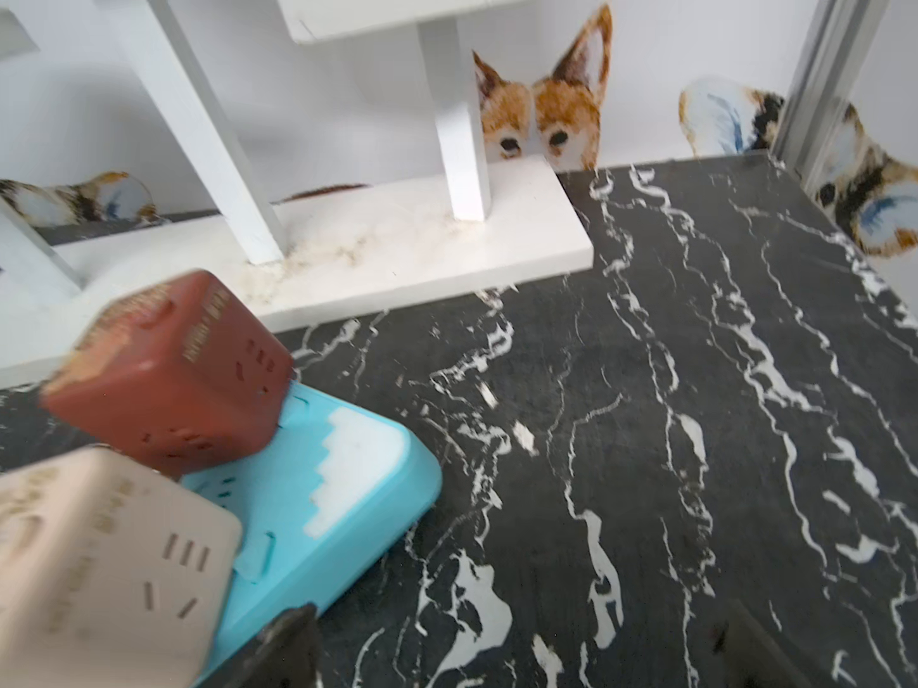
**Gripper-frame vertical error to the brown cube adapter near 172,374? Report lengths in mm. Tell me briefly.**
Move 23 millimeters up.

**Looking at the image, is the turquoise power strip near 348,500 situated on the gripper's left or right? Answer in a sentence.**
To line up with the turquoise power strip near 348,500, the gripper must shift left.

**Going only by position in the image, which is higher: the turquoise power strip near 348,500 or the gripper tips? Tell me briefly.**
The turquoise power strip near 348,500 is higher in the image.

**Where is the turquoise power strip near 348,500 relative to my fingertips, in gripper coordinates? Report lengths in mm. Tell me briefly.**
Go 66 millimeters left, 21 millimeters down and 64 millimeters forward.

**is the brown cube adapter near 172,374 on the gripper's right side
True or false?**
false

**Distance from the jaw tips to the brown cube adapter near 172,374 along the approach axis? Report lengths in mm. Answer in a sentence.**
Only counting the approach direction, the brown cube adapter near 172,374 is forward of the fingertip plane by 75 millimeters.

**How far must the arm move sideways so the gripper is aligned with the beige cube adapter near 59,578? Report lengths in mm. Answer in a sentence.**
Compared with the fingertips, the beige cube adapter near 59,578 sits off to the side by 117 millimeters left.

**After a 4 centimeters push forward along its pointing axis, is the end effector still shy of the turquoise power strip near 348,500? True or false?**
true

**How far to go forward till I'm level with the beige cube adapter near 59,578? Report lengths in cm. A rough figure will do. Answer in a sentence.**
In the pointing direction, the distance still to close between the jaws and the beige cube adapter near 59,578 is 1 centimeter.

